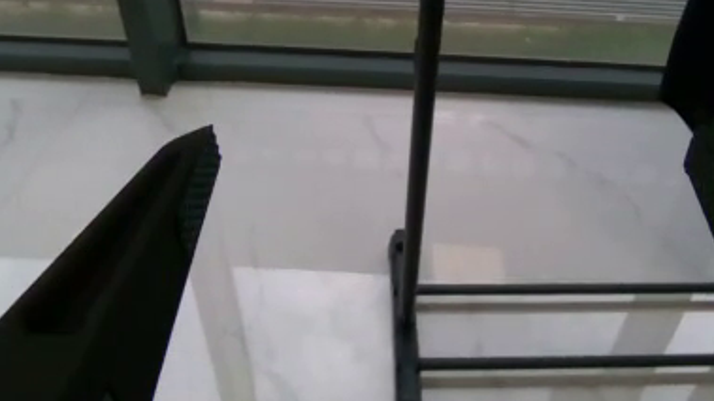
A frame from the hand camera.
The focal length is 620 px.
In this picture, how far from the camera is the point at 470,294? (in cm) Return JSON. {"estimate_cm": 109.2}
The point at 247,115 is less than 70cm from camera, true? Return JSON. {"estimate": false}
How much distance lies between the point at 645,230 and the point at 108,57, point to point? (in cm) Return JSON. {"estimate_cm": 136.2}
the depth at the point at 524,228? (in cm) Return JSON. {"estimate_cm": 121.3}
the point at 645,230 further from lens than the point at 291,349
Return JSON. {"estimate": true}
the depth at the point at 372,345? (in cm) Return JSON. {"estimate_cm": 101.2}
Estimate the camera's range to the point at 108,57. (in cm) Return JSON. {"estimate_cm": 161.9}
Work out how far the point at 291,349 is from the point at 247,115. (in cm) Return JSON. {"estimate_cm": 70.1}
